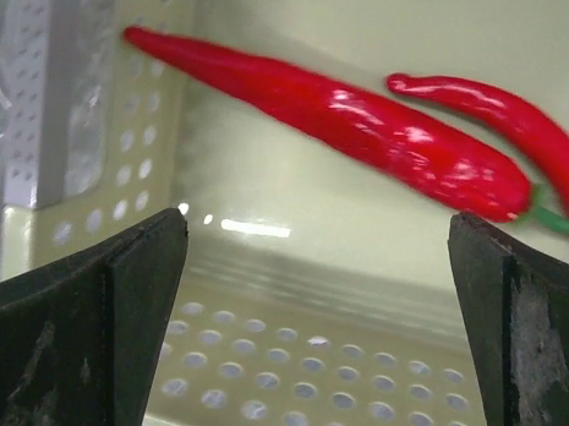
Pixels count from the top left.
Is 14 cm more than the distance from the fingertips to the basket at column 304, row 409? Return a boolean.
true
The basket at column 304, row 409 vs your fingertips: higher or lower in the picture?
lower
